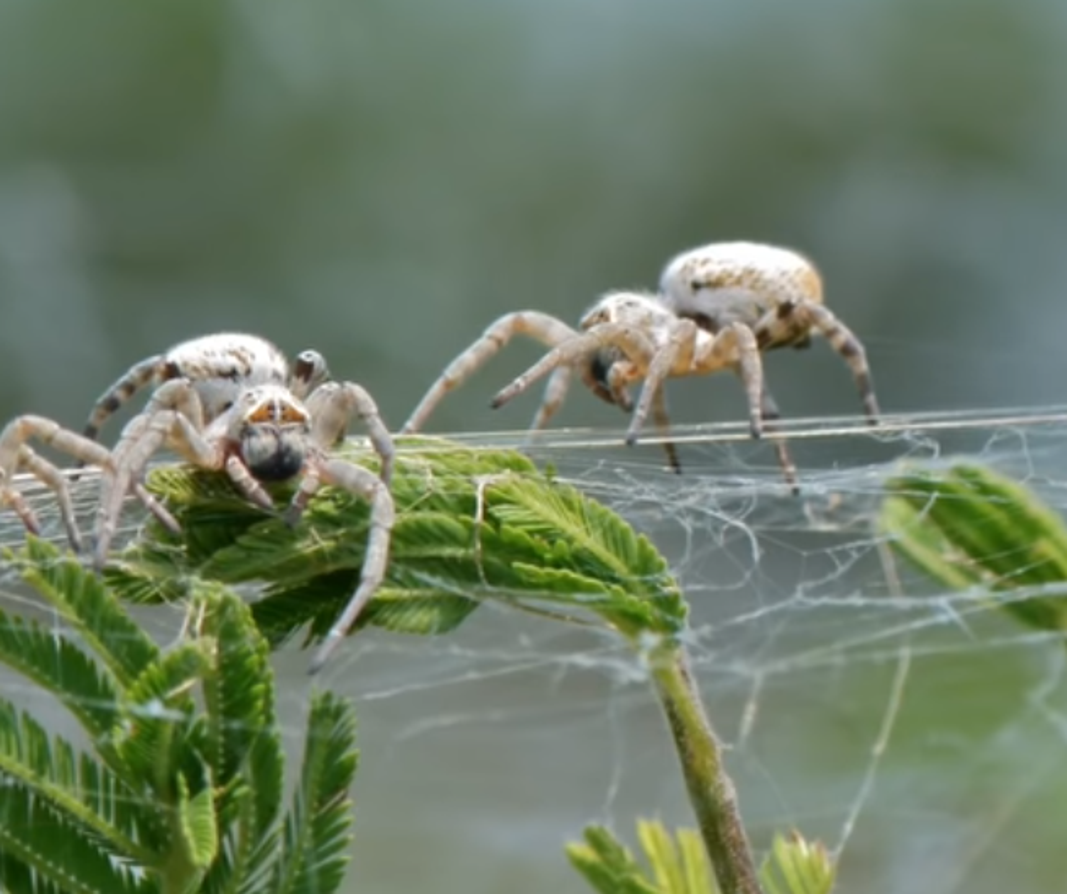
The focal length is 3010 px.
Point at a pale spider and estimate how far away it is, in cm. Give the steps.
Pixel: (674, 337)
Endpoints: (412, 412), (830, 314)
Apparent span = √((830 - 412)² + (412 - 314)²) = 429 px
Real span ≈ 1.9 cm
Depth = focal length · real span / apparent span = 3010 · 1.9 / 429 = 13.3 cm
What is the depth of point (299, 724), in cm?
8.0
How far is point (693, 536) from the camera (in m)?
0.10
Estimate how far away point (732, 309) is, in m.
0.14
